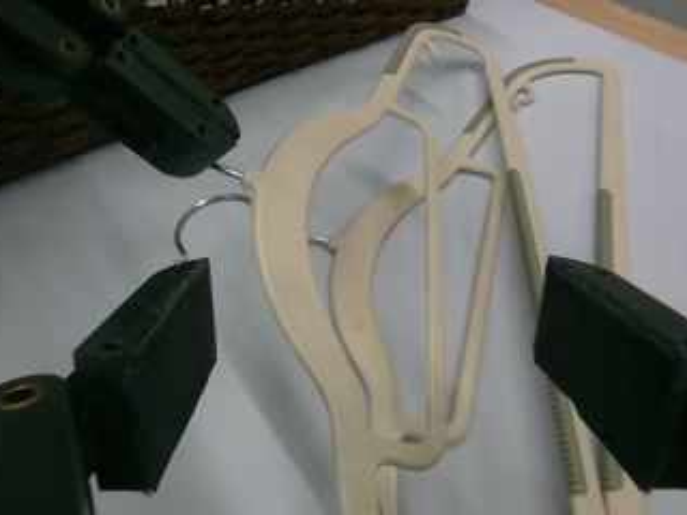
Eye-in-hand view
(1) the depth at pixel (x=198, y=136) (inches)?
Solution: Approximately 5 in
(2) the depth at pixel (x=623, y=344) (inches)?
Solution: Approximately 3 in
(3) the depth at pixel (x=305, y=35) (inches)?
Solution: Approximately 12 in
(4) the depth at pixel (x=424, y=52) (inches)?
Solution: Approximately 13 in
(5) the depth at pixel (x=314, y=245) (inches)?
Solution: Approximately 9 in
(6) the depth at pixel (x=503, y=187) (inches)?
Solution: Approximately 10 in
